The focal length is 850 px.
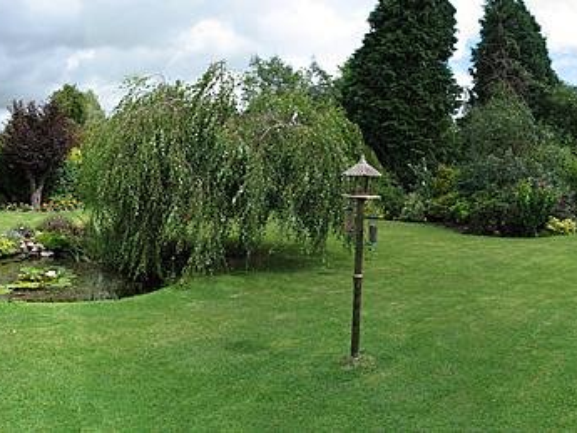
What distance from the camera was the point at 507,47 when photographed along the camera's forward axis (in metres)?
35.4

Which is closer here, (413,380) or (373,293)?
(413,380)

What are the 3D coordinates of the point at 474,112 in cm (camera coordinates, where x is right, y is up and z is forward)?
(577, 328, 2773)

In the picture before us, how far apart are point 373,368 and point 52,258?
8950 millimetres

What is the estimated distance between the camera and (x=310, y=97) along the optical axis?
537 inches

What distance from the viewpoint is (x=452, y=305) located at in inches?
412

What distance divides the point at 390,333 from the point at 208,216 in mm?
3818

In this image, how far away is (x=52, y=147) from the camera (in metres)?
25.7

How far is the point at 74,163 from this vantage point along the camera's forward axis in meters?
25.5

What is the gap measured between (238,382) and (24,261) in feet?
27.9

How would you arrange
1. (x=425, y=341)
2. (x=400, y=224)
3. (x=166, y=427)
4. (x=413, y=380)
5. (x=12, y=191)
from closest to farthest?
(x=166, y=427) < (x=413, y=380) < (x=425, y=341) < (x=400, y=224) < (x=12, y=191)

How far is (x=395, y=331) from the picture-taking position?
8.96 metres

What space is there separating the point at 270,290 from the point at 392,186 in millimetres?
13858

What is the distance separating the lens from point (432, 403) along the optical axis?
6635 millimetres

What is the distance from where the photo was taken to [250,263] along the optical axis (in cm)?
1353

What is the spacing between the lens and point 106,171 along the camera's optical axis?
12.0 meters

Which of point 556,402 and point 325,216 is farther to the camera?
point 325,216

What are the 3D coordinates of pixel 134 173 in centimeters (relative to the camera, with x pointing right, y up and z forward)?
(-216, 61, 1173)

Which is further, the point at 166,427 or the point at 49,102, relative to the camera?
the point at 49,102

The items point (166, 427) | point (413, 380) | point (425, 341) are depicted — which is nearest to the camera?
point (166, 427)

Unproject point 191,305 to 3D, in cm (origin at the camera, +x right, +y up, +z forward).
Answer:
(-119, -107, 1021)

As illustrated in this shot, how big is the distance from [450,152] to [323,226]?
16551 mm

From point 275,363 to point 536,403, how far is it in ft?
7.31
